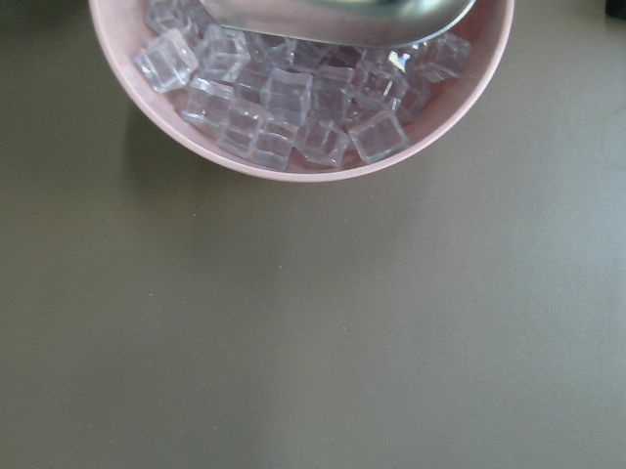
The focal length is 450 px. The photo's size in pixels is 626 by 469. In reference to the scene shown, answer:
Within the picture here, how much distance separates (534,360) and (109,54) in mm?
304

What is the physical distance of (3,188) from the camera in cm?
28.7

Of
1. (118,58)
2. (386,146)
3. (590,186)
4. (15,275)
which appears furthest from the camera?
(590,186)

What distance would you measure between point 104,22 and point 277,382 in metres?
0.221

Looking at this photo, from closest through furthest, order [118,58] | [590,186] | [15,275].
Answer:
[118,58], [15,275], [590,186]

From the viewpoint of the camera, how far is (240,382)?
0.941 ft

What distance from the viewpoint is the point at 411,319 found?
0.296 m

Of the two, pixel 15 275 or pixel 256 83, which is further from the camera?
pixel 15 275

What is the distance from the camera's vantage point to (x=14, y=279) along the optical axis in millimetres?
283

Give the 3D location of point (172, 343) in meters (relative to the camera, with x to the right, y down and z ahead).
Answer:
(-0.090, 0.070, 0.286)

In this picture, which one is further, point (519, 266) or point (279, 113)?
point (519, 266)

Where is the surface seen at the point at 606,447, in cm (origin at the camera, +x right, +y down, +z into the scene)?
(19.3, 14.2, 29.6)

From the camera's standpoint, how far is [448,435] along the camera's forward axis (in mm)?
291

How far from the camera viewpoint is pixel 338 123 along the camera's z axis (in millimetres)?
248

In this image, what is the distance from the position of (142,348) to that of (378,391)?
15.2 cm

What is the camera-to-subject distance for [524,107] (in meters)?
0.311

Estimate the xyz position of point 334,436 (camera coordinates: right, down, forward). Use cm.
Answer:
(1.3, 12.9, 28.7)

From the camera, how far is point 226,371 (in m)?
0.287

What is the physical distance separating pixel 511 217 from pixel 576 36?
0.456ft

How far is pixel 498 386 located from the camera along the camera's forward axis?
0.295 meters

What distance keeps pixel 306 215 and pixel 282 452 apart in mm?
152

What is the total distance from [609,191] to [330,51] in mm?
216

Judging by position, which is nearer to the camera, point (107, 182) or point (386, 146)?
point (386, 146)
